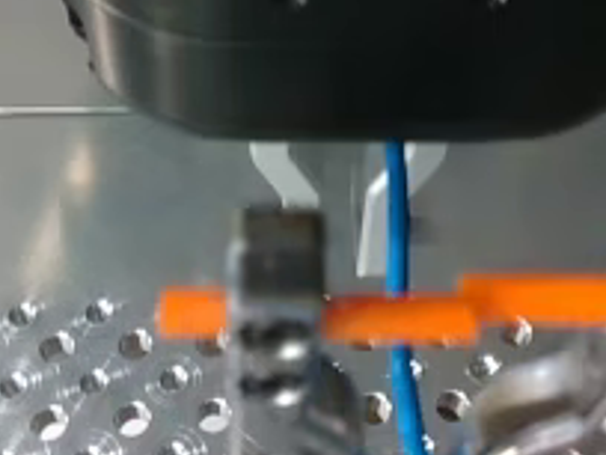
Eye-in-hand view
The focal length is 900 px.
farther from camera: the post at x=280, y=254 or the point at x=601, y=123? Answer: The point at x=601, y=123 is more distant.
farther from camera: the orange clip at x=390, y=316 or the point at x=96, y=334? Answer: The point at x=96, y=334 is more distant.
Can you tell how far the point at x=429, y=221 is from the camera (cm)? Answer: It's about 26.0 cm away.
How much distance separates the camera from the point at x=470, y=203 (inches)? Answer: Looks like 10.4 in.
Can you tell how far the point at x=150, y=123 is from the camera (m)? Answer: 0.275 m or so.
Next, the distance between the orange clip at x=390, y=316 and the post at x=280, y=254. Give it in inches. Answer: They're about 0.4 in apart.
